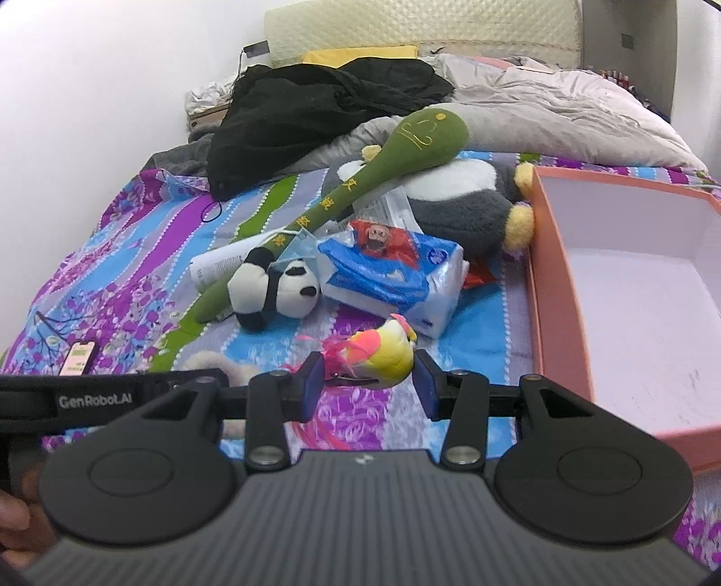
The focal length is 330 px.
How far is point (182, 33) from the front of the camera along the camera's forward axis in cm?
135.4

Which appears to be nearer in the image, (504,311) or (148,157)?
(504,311)

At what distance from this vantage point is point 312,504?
0.044 meters

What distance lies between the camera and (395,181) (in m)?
0.424

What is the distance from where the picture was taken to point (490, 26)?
52.73 inches

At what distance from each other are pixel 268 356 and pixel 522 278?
0.316 metres

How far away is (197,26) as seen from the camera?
1.444m

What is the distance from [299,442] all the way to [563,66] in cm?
210.9

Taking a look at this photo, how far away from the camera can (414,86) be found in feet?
2.674

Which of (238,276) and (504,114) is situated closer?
(238,276)

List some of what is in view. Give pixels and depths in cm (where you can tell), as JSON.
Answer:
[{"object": "orange box", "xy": [554, 288], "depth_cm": 25.5}, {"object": "phone", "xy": [79, 357]}]

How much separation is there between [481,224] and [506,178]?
11.6 cm

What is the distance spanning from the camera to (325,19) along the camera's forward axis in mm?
1461

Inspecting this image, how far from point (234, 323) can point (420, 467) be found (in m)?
0.381

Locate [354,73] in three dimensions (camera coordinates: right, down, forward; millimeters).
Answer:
(-34, -591, 838)

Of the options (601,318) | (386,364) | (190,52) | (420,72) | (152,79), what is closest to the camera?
(386,364)

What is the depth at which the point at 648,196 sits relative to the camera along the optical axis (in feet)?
1.051

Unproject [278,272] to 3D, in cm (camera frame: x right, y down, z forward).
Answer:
(-10.2, -0.6, 38.3)
